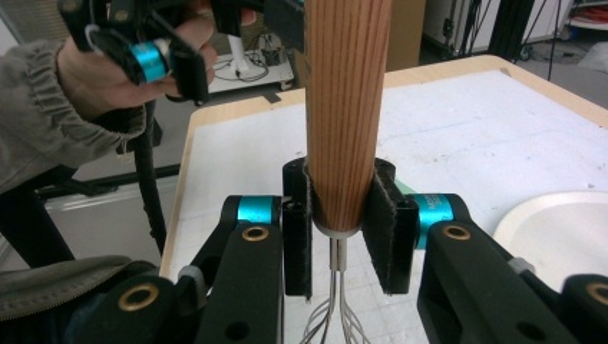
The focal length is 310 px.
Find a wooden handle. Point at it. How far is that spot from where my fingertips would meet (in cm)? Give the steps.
Where the fingertips would meet: at (328, 189), depth ≈ 11.2 cm
Wooden handle: at (347, 23), depth ≈ 6.6 cm
Forward = object depth - fingertip depth = 6.6 - 11.2 = -4.6 cm
Right of the fingertips ≈ 0.0 cm
Down from the fingertips ≈ -3.8 cm
Total distance = √(forward² + right² + down²) = √((-4.6)² + 0.0² + (-3.8)²) = 6.0 cm
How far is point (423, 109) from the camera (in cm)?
44.7
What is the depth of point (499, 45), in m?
1.18
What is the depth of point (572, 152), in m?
0.34
